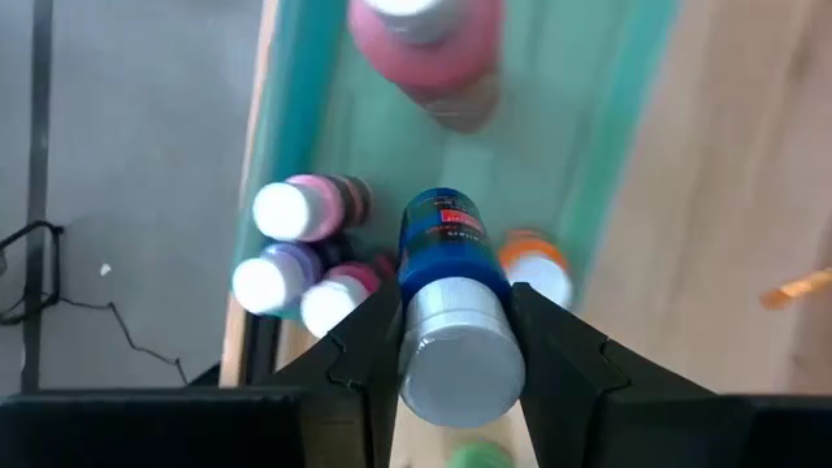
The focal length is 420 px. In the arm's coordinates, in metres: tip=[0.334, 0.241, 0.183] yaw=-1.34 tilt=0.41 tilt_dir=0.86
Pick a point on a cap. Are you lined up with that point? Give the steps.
Cap: at (463, 368)
Where the gripper would land: (457, 310)
Error right in the picture ≈ 0.006 m
Error up in the picture ≈ -0.006 m
Picture right, in the arm's axes = (cos(yaw), sin(yaw)) = (cos(-1.34), sin(-1.34)) = (0.229, -0.973)
Picture up, in the arm's axes = (-sin(yaw), cos(yaw)) = (0.973, 0.229)
Move = error right × picture right + error up × picture up = 0.006 × (0.229, -0.973) + (-0.006) × (0.973, 0.229) = (-0.004, -0.007) m
New position = tip + move = (0.334, 0.241) + (-0.004, -0.007) = (0.330, 0.234) m
Length of the move = √((-0.004)² + (-0.007)²) = 0.008 m
Lined up (within 0.02 m)? 0.008 < 0.02, so yes
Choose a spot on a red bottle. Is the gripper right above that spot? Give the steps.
Red bottle: at (425, 39)
Where the gripper would land: (457, 310)
Error right in the picture ≈ -0.011 m
Error up in the picture ≈ 0.076 m
Picture right, in the arm's axes = (cos(yaw), sin(yaw)) = (cos(-1.34), sin(-1.34)) = (0.229, -0.973)
Picture up, in the arm's axes = (-sin(yaw), cos(yaw)) = (0.973, 0.229)
Move = error right × picture right + error up × picture up = -0.011 × (0.229, -0.973) + 0.076 × (0.973, 0.229) = (0.071, 0.028) m
New position = tip + move = (0.334, 0.241) + (0.071, 0.028) = (0.405, 0.269) m
Length of the move = √(0.071² + 0.028²) = 0.076 m
Lined up (within 0.02 m)? 0.076 ≥ 0.02, so no
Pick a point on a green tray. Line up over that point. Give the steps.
Green tray: at (536, 168)
Where the gripper would land: (457, 310)
Error right in the picture ≈ 0.022 m
Error up in the picture ≈ 0.059 m
Picture right, in the arm's axes = (cos(yaw), sin(yaw)) = (cos(-1.34), sin(-1.34)) = (0.229, -0.973)
Picture up, in the arm's axes = (-sin(yaw), cos(yaw)) = (0.973, 0.229)
Move = error right × picture right + error up × picture up = 0.022 × (0.229, -0.973) + 0.059 × (0.973, 0.229) = (0.062, -0.008) m
New position = tip + move = (0.334, 0.241) + (0.062, -0.008) = (0.396, 0.233) m
Length of the move = √(0.062² + (-0.008)²) = 0.063 m
Already lined up (within 0.02 m)? 0.063 ≥ 0.02, so no
